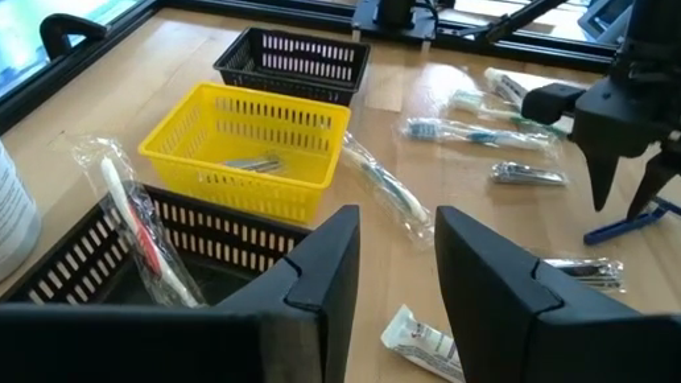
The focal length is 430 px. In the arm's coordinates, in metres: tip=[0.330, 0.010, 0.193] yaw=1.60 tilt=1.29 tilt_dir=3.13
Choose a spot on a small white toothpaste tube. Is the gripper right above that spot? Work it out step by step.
Small white toothpaste tube: at (412, 338)
Going straight down, the gripper lands: below the image
Gap right in the image ≈ 0.048 m
Gap up in the image ≈ 0.073 m
Image right, in the arm's axes = (cos(yaw), sin(yaw)) = (cos(1.60), sin(1.60)) = (-0.029, 1.000)
Image up, in the arm's axes = (-sin(yaw), cos(yaw)) = (-1.000, -0.029)
Move = gap right · image right + gap up · image up = 0.048 · (-0.029, 1.000) + 0.073 · (-1.000, -0.029) = (-0.074, 0.046) m
Goal = tip + move = (0.330, 0.010) + (-0.074, 0.046) = (0.256, 0.056) m
Distance to move = √((-0.074)² + 0.046²) = 0.087 m
Lined up (within 0.02 m)? 0.087 ≥ 0.02, so no
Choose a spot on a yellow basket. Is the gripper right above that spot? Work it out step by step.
Yellow basket: at (227, 124)
Going straight down, the gripper lands: below the image
Gap right in the image ≈ -0.119 m
Gap up in the image ≈ 0.281 m
Image right, in the arm's axes = (cos(yaw), sin(yaw)) = (cos(1.60), sin(1.60)) = (-0.029, 1.000)
Image up, in the arm's axes = (-sin(yaw), cos(yaw)) = (-1.000, -0.029)
Move = gap right · image right + gap up · image up = -0.119 · (-0.029, 1.000) + 0.281 · (-1.000, -0.029) = (-0.278, -0.127) m
Goal = tip + move = (0.330, 0.010) + (-0.278, -0.127) = (0.052, -0.117) m
Distance to move = √((-0.278)² + (-0.127)²) = 0.306 m
Lined up (within 0.02 m)? 0.306 ≥ 0.02, so no
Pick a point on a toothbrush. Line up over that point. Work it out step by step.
Toothbrush: at (151, 255)
Going straight down, the gripper lands: below the image
Gap right in the image ≈ -0.123 m
Gap up in the image ≈ 0.101 m
Image right, in the arm's axes = (cos(yaw), sin(yaw)) = (cos(1.60), sin(1.60)) = (-0.029, 1.000)
Image up, in the arm's axes = (-sin(yaw), cos(yaw)) = (-1.000, -0.029)
Move = gap right · image right + gap up · image up = -0.123 · (-0.029, 1.000) + 0.101 · (-1.000, -0.029) = (-0.097, -0.126) m
Goal = tip + move = (0.330, 0.010) + (-0.097, -0.126) = (0.233, -0.116) m
Distance to move = √((-0.097)² + (-0.126)²) = 0.159 m
Already lined up (within 0.02 m)? 0.159 ≥ 0.02, so no
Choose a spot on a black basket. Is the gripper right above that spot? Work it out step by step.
Black basket: at (304, 66)
Going straight down, the gripper lands: below the image
Gap right in the image ≈ -0.056 m
Gap up in the image ≈ 0.414 m
Image right, in the arm's axes = (cos(yaw), sin(yaw)) = (cos(1.60), sin(1.60)) = (-0.029, 1.000)
Image up, in the arm's axes = (-sin(yaw), cos(yaw)) = (-1.000, -0.029)
Move = gap right · image right + gap up · image up = -0.056 · (-0.029, 1.000) + 0.414 · (-1.000, -0.029) = (-0.412, -0.068) m
Goal = tip + move = (0.330, 0.010) + (-0.412, -0.068) = (-0.082, -0.058) m
Distance to move = √((-0.412)² + (-0.068)²) = 0.418 m
Lined up (within 0.02 m)? 0.418 ≥ 0.02, so no
